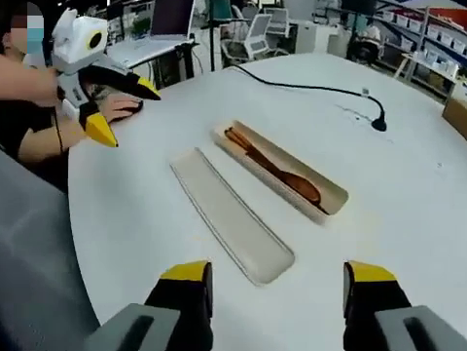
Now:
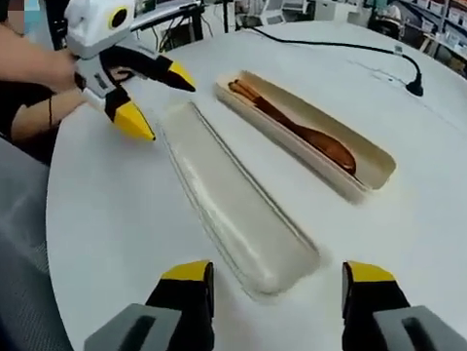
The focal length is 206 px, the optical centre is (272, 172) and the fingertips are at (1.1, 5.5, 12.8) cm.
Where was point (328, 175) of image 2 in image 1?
[301, 206]
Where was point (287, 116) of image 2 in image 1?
[273, 163]
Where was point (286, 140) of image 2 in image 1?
[271, 182]
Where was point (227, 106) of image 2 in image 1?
[225, 152]
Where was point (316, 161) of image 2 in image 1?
[292, 196]
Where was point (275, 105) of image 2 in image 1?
[264, 153]
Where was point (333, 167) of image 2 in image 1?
[302, 200]
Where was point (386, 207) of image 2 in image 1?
[347, 226]
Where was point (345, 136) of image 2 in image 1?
[315, 177]
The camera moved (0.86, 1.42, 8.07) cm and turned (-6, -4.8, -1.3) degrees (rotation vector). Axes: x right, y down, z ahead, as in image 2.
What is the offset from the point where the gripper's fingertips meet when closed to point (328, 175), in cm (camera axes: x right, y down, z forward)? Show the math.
In image 1: (301, 206)
Lens distortion: too large to triangulate
Depth ≈ 16.7 cm
Right of the camera = (x - centre x) · depth / focal length = (328 - 272) · 16.7 / 206 = 4.5 cm
Down from the camera = (y - centre y) · depth / focal length = (175 - 172) · 16.7 / 206 = 0.2 cm
Offset = (right, down, depth) - fingertips = (4.5, 0.2, 16.7) - (1.1, 5.5, 12.8) = (3.4, -5.3, 3.9) cm
Between the fingers? no
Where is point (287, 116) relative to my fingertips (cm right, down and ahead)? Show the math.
In image 1: (273, 163)
Lens distortion: small
Without the rotation = (273, 163) rotated by (6, 4.8, 1.3) degrees = (291, 141)
Parallax in y = 141 - 116 = 25 px
Pixels from centre = 141 - 172 = -31 px
Depth = (focal length · move down - pixels from centre · move ahead) / parallax = (206 · 1.42 - (-31) · 8.07) / 25 = (292.52 - (-250.17)) / 25 = 542.69 / 25 = 21.7 cm
Right of the camera = (x - centre x) · depth / focal length = (287 - 272) · 21.7 / 206 = 1.6 cm
Down from the camera = (y - centre y) · depth / focal length = (116 - 172) · 21.7 / 206 = -5.9 cm
Offset = (right, down, depth) - fingertips = (1.6, -5.9, 21.7) - (1.1, 5.5, 12.8) = (0.5, -11.4, 8.9) cm
Between the fingers? no
